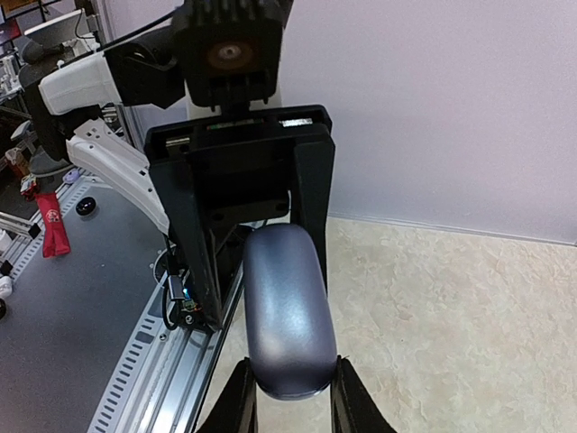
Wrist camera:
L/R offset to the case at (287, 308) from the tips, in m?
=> left by 0.002m
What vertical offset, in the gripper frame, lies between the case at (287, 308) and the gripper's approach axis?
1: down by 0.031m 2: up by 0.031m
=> 2
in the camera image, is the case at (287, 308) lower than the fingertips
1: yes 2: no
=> 2
